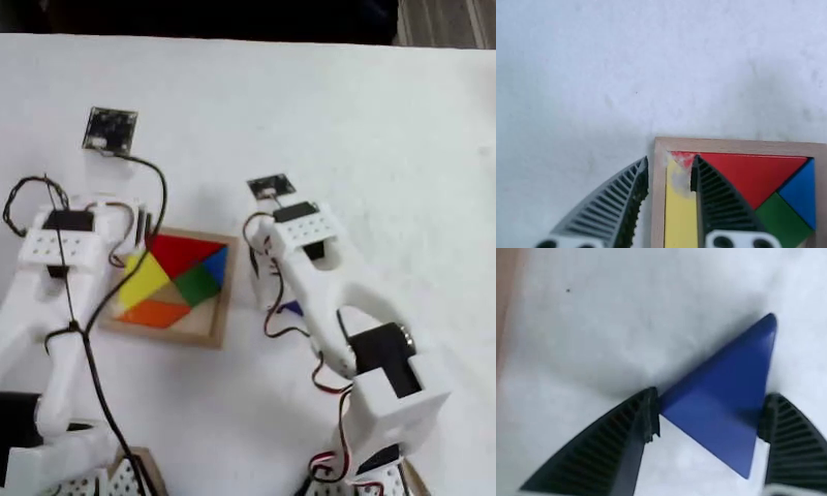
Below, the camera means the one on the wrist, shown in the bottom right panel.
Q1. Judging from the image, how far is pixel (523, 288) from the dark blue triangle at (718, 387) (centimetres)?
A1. Around 6.3 centimetres.

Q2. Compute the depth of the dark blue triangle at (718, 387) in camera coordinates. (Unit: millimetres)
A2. Depth: 104 millimetres.

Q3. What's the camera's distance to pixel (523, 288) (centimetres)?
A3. About 9.5 centimetres.

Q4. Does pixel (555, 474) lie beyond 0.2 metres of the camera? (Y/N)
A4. N.

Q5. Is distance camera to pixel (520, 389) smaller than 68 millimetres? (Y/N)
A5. N.

